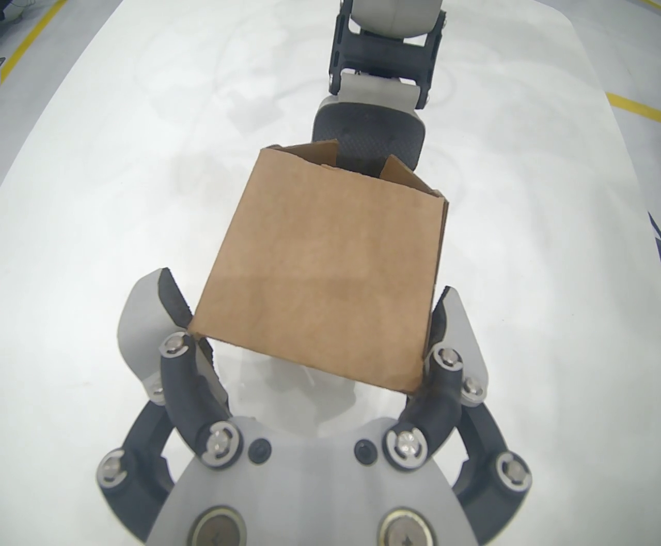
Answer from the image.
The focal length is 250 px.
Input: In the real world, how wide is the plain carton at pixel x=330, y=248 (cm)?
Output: 8
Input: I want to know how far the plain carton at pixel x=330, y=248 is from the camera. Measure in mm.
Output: 91
